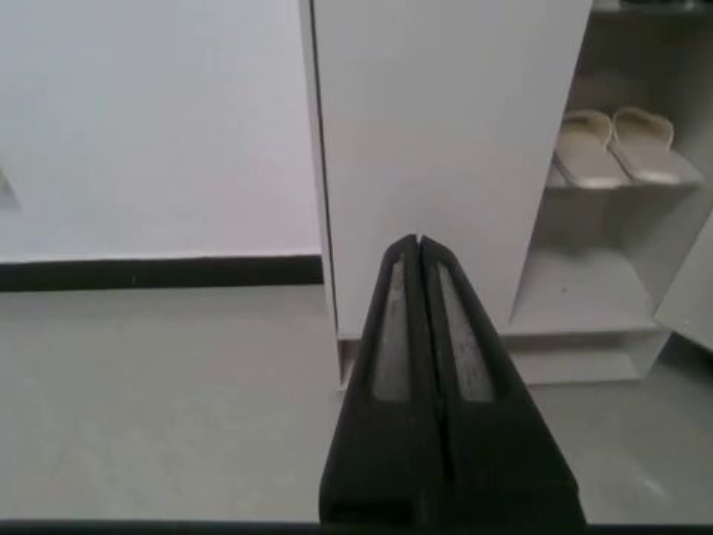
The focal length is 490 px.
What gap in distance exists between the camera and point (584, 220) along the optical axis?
31.93 inches

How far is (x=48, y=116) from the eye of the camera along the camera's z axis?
0.709 meters

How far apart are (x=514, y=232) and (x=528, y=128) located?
124mm

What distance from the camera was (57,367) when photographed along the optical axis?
79.5cm

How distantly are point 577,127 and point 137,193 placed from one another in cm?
65.7

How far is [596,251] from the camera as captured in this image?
768 millimetres

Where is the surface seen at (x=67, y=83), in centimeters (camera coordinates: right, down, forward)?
(-39.1, -24.9, 68.0)

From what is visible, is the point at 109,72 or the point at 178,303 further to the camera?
the point at 178,303

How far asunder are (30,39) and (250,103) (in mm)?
280

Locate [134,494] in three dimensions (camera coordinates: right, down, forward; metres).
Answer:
(-0.289, 0.296, 0.643)

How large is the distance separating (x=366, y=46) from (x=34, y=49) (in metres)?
0.505

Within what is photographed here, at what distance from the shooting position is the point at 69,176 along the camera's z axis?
2.524 ft

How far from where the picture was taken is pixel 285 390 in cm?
74.7

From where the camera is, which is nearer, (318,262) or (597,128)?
(597,128)

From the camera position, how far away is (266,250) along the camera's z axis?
0.860 m

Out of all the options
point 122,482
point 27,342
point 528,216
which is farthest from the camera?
point 27,342

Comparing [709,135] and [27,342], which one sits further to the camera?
[27,342]

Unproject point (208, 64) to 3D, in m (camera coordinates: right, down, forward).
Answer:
(-0.196, -0.271, 0.662)

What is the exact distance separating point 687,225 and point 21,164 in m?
0.943

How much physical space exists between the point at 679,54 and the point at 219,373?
2.581ft

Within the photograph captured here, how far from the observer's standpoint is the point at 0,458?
2.279 feet

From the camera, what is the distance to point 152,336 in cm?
82.8

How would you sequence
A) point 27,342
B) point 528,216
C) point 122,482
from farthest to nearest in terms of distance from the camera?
point 27,342 → point 122,482 → point 528,216
